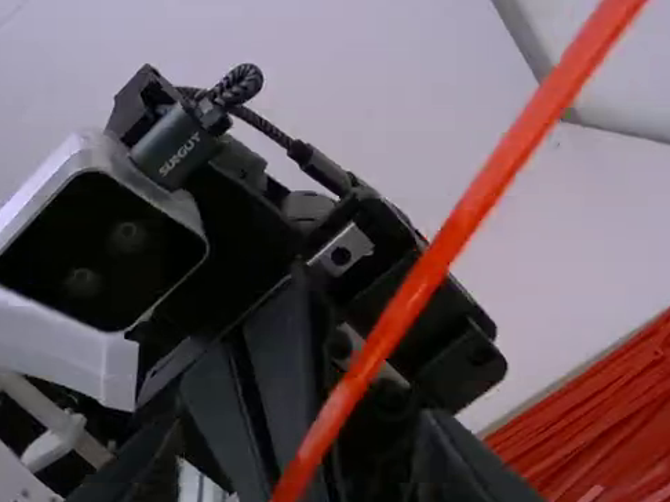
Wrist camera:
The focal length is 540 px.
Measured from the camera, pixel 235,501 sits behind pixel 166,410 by 46 centimeters.
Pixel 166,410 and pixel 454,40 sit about 75 centimeters from each other.
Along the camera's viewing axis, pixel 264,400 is 13 centimeters out.
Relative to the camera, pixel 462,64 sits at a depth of 80 centimeters.
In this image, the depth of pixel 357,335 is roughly 15 centimeters.
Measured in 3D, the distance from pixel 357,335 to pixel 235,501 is 55 centimeters.
